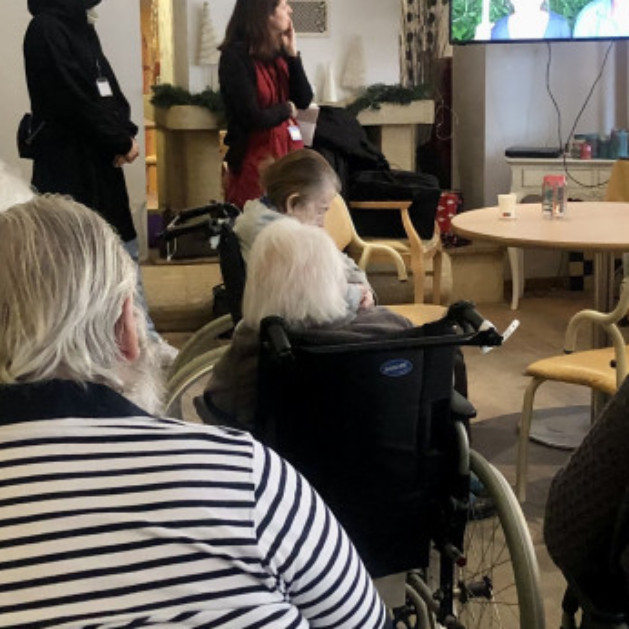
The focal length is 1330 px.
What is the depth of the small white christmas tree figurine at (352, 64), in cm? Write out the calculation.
Opposite edges: (353, 37), (352, 97)
Real size ≈ 33.7 cm
Apparent size = √((353 - 352)² + (97 - 37)²) = 60 px
Distance from the camera = focal length × real size / apparent size = 1330 × 33.7 / 60 = 747.0 cm
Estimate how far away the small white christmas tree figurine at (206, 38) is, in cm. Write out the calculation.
Opposite edges: (208, 2), (205, 67)
Real size ≈ 34.2 cm
Apparent size = √((208 - 205)² + (67 - 2)²) = 65 px
Distance from the camera = focal length × real size / apparent size = 1330 × 34.2 / 65 = 699.8 cm
